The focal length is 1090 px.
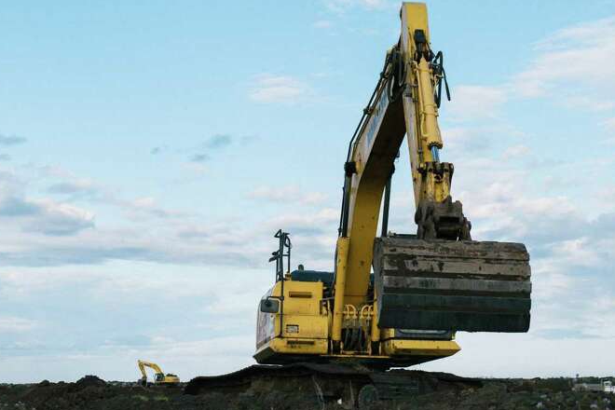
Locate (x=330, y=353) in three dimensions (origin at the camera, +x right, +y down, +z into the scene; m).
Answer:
(0.45, 2.87, 21.17)

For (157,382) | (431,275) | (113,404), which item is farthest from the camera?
(157,382)

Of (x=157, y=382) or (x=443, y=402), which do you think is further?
(x=157, y=382)

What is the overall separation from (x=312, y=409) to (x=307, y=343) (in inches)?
282

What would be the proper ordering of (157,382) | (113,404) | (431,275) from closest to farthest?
(431,275) < (113,404) < (157,382)

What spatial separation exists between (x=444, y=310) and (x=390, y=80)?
6.49 meters

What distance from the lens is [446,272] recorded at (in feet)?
38.7

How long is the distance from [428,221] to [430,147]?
1.76 metres

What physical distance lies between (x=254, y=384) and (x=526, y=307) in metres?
9.96

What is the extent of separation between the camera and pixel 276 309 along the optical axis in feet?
70.1

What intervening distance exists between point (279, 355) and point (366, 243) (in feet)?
9.55

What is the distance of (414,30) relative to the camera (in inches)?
658

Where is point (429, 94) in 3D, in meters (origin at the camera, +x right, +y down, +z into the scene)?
(1.70, -1.55, 15.26)

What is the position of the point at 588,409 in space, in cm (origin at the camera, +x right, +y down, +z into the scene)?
(291, 212, 1124)

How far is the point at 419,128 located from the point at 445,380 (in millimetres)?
7271

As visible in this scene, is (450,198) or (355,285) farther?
(355,285)

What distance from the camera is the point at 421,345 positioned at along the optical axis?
20.4m

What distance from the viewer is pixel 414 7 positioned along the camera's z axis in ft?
55.7

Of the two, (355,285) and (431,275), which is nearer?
(431,275)

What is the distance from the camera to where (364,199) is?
1993 cm

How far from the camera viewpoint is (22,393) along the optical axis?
75.8 feet

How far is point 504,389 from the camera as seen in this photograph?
13386mm

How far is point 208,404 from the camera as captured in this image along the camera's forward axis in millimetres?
17681
